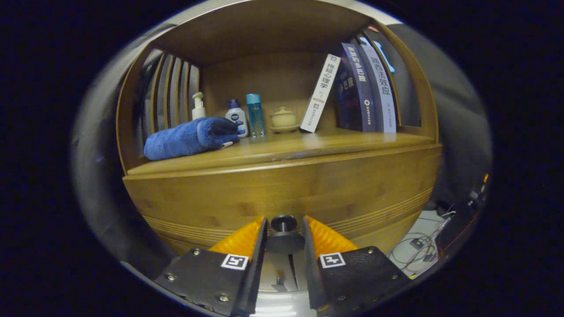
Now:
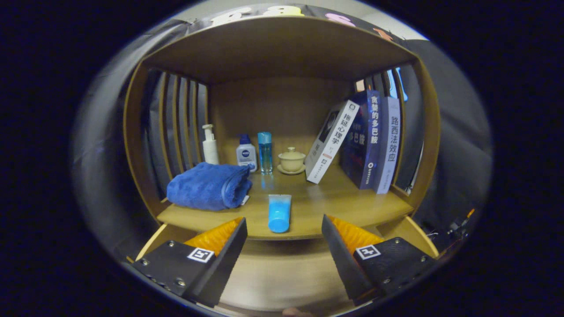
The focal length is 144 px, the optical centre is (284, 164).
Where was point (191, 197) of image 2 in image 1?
[165, 140]
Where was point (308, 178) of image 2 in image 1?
[301, 126]
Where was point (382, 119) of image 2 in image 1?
[363, 61]
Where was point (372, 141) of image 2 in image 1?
[361, 79]
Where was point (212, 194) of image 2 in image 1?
[186, 132]
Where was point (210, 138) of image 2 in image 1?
[199, 105]
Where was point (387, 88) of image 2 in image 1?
[360, 42]
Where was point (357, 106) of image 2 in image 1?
[338, 58]
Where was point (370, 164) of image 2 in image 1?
[366, 102]
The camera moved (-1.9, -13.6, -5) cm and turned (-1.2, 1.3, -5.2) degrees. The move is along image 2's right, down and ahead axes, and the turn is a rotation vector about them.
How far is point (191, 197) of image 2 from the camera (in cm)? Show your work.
Match in image 1: (165, 140)
Lens distortion: too large to triangulate
Depth by eye ≈ 21.8 cm
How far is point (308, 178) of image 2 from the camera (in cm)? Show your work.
Match in image 1: (301, 126)
Lens distortion: too large to triangulate
Depth by eye ≈ 35.8 cm
